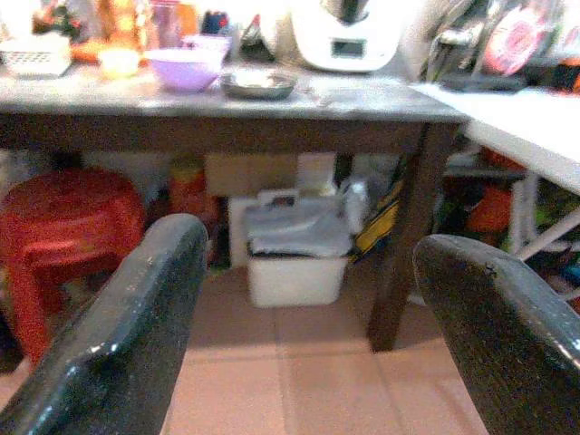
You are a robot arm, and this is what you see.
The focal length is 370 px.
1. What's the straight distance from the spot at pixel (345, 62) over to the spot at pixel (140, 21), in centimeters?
60.2 centimeters.
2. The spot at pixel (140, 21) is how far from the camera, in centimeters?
104.6 centimeters.
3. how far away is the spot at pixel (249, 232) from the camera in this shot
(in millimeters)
1105 millimeters.
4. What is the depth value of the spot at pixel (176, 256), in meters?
0.077 meters.
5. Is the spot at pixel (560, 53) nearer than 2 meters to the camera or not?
Yep.
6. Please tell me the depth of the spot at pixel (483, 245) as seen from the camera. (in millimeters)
87 millimeters.
